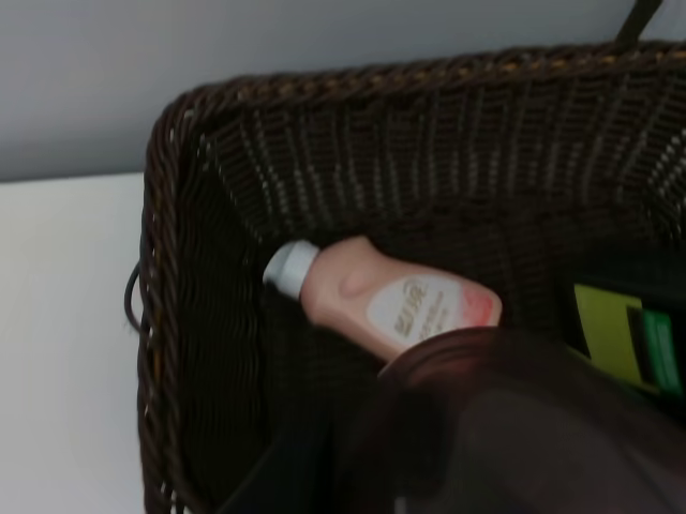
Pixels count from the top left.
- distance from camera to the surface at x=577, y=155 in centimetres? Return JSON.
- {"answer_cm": 35.6}
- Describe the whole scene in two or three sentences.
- A dark woven container sits on a white surface, seen from above. Inside it lies a bottle with a label, and to the right is a dark item with yellow-green and green patches. A large, blurry, dark rounded shape fills the lower right of the view.
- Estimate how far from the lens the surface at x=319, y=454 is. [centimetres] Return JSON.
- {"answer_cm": 9.5}
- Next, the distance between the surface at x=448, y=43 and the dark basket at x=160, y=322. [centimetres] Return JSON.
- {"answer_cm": 23.5}
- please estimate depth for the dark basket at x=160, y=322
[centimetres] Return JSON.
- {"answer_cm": 26.8}
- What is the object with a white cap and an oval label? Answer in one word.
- Bottle
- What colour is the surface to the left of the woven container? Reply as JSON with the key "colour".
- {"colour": "white"}
